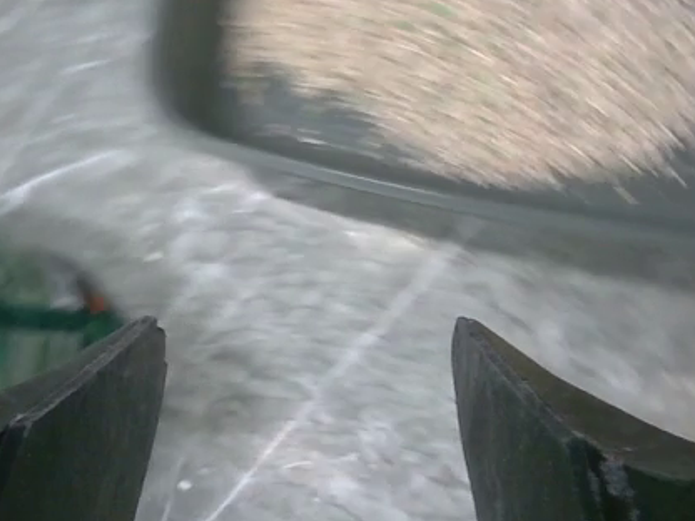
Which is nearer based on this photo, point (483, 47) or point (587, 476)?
point (587, 476)

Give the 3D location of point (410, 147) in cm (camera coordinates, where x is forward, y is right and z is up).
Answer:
(37.9, 3.6, 6.5)

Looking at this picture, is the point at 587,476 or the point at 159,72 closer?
the point at 587,476

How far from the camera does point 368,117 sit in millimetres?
388

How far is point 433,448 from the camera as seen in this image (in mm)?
355

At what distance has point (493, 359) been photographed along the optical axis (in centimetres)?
11.6

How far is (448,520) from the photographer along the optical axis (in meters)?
0.35

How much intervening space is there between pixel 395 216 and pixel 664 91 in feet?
0.51

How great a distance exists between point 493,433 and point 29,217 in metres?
0.42

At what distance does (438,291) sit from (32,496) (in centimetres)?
29.6

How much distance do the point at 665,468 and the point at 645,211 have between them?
0.30 m

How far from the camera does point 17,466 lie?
0.264 feet

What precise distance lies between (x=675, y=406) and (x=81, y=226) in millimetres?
372

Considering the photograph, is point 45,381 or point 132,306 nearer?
point 45,381

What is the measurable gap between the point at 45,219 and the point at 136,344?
363mm

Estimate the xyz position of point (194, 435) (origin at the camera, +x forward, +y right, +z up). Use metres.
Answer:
(0.394, -0.092, -0.105)

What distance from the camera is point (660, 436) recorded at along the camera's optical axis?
0.09 metres

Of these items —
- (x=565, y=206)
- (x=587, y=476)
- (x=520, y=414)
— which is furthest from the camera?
(x=565, y=206)

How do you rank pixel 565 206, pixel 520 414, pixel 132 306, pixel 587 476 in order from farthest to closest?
1. pixel 132 306
2. pixel 565 206
3. pixel 520 414
4. pixel 587 476

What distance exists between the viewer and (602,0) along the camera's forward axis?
14.00 inches

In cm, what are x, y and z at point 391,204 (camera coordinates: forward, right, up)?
(38.0, 2.5, 3.2)

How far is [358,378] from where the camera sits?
14.62 inches

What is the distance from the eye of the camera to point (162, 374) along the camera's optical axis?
0.15 meters
